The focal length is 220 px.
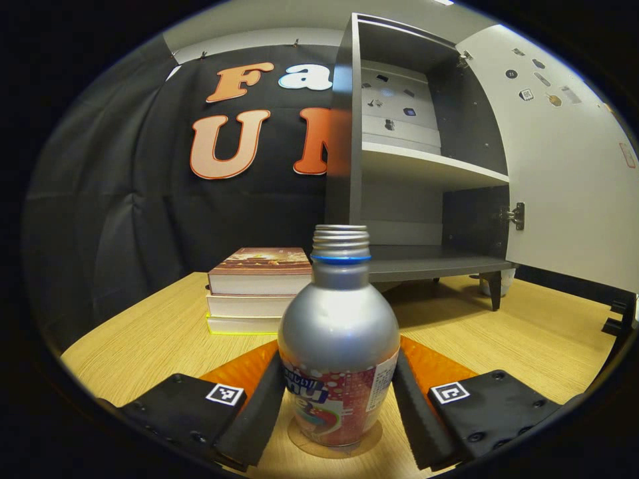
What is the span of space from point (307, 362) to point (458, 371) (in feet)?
0.262

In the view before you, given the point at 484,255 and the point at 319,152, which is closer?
the point at 484,255

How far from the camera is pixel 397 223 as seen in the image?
1.827 ft

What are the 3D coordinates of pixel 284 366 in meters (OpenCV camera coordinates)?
(-0.021, 0.078, 0.095)

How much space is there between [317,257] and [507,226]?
46.0cm

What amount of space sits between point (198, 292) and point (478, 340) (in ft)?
2.081

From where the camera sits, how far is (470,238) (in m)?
0.454

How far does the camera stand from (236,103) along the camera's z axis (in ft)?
2.028

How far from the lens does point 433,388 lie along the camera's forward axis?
62 millimetres

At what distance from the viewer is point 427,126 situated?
54.6 centimetres

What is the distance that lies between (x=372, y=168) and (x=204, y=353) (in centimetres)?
46.3

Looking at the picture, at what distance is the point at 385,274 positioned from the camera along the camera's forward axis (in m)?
0.284

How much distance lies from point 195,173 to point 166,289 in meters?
0.466

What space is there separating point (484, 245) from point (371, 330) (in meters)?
0.494

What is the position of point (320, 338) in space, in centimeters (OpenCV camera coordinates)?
(0.0, 4.9, 8.4)

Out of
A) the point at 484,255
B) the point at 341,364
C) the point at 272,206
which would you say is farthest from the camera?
the point at 272,206

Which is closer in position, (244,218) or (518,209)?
(518,209)

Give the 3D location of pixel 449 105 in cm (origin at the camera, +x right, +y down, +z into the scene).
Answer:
(40.9, -50.4, 45.8)

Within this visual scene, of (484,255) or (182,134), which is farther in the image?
(182,134)

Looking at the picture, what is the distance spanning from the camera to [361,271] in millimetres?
97

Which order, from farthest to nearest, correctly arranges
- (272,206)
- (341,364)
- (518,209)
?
(272,206) > (518,209) > (341,364)

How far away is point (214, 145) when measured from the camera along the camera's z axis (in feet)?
2.084

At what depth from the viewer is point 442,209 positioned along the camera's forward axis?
0.562m
